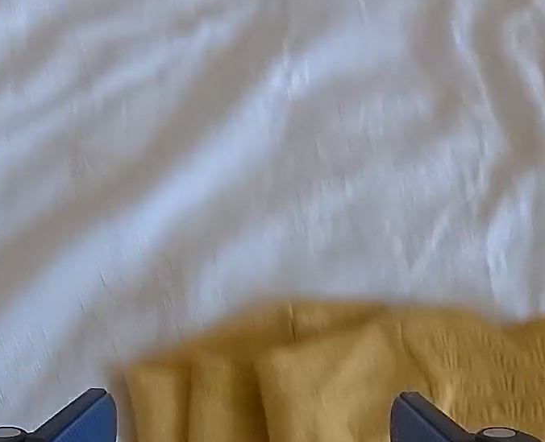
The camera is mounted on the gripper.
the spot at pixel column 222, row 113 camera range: 14 inches
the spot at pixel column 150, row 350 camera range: 10 inches
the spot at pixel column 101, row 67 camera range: 14 inches
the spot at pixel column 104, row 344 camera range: 10 inches
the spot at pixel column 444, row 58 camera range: 19 inches
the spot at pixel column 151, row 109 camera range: 13 inches
